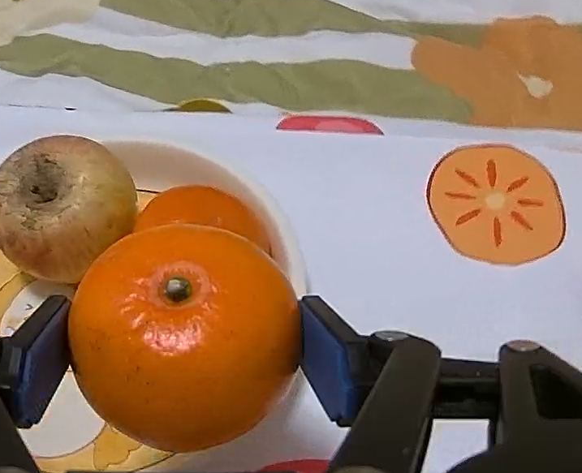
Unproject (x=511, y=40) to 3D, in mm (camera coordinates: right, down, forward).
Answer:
(280, -230, 684)

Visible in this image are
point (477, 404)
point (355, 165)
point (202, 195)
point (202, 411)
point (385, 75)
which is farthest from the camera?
point (385, 75)

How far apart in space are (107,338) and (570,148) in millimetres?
343

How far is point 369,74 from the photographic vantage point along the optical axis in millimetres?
650

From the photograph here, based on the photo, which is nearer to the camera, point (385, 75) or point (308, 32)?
point (385, 75)

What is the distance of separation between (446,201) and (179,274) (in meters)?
0.235

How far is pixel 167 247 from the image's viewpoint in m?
0.127

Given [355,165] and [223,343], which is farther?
[355,165]

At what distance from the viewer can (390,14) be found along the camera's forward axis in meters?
0.730

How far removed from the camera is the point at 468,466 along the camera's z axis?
0.064 m

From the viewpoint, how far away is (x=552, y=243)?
31.1 centimetres

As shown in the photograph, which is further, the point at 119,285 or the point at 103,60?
the point at 103,60

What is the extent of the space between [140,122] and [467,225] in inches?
8.57

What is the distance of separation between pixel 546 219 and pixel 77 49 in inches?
24.44

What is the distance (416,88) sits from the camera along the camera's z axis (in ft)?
2.078

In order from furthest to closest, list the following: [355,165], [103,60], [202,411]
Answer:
1. [103,60]
2. [355,165]
3. [202,411]

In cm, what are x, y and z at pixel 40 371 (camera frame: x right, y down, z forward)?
(-4.7, 2.7, 10.8)

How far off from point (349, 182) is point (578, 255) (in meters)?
0.137

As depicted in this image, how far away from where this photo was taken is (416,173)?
34.3 centimetres

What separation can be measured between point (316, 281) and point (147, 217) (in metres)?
0.093

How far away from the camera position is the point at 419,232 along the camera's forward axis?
1.046 ft

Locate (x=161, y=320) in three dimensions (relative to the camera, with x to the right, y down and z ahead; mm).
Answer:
(-25, 17, 117)

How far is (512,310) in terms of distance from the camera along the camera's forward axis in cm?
29.0
